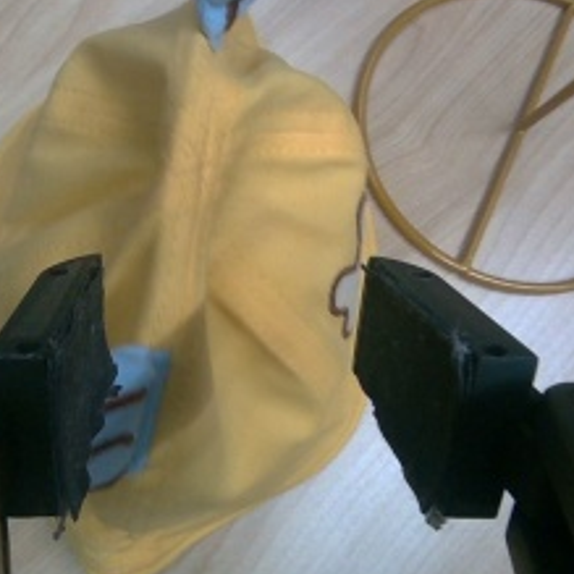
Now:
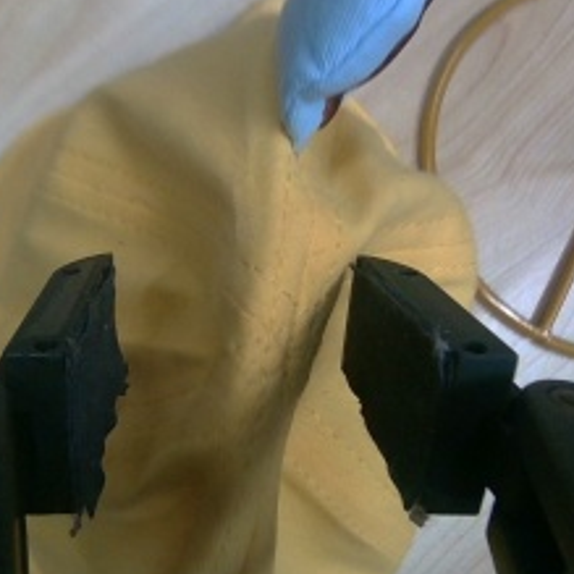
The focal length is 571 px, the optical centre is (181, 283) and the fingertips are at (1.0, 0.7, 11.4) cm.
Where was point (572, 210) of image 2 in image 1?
[485, 169]
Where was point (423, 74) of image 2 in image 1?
[354, 64]
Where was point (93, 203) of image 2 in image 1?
[78, 120]
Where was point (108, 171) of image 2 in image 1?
[91, 98]
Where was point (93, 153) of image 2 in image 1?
[79, 87]
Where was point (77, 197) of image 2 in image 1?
[67, 118]
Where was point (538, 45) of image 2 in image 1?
[448, 40]
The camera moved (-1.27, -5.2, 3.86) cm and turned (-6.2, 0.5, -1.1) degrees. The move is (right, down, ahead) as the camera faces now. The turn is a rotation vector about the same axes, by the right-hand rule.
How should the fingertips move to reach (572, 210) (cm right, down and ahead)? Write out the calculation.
Match in image 1: (485, 169)
Lens distortion: small
Without the rotation = (485, 169) rotated by (6.2, -0.5, 1.1) degrees = (490, 110)
Disparity in y = 110 - 210 = -100 px
Pixels from centre = 110 - 283 = -173 px
Depth = (focal length * move down - pixels from centre * move ahead) / disparity = (571 * (-5.2) - (-173) * 3.86) / (-100) = (-2969.2 - (-667.78)) / (-100) = -2301.42 / (-100) = 23.0 cm
Right of the camera ~ 15.9 cm
Down from the camera ~ -3.0 cm
Offset = (right, down, depth) - fingertips = (15.9, -3.0, 23.0) - (1.0, 0.7, 11.4) = (14.9, -3.7, 11.6) cm
Between the fingers? no
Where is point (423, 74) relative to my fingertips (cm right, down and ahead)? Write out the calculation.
Match in image 1: (354, 64)
Lens distortion: small
Without the rotation = (354, 64) rotated by (6.2, -0.5, 1.1) degrees = (362, -6)
Disparity in y = -6 - 74 = -80 px
Pixels from centre = -6 - 283 = -289 px
Depth = (focal length * move down - pixels from centre * move ahead) / disparity = (571 * (-5.2) - (-289) * 3.86) / (-80) = (-2969.2 - (-1115.54)) / (-80) = -1853.66 / (-80) = 23.2 cm
Right of the camera = (x - centre x) * depth / focal length = (423 - 181) * 23.2 / 571 = 9.8 cm
Down from the camera = (y - centre y) * depth / focal length = (74 - 283) * 23.2 / 571 = -8.5 cm
Offset = (right, down, depth) - fingertips = (9.8, -8.5, 23.2) - (1.0, 0.7, 11.4) = (8.8, -9.2, 11.8) cm
Between the fingers? no
